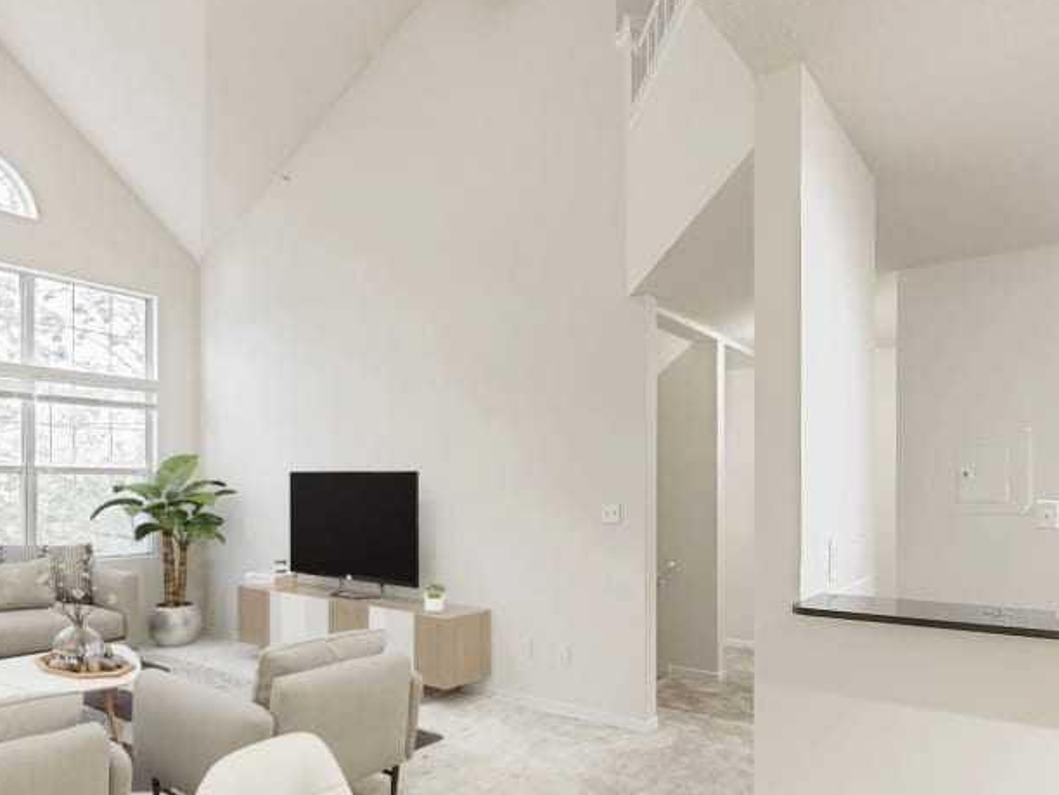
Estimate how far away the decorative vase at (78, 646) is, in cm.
375.4
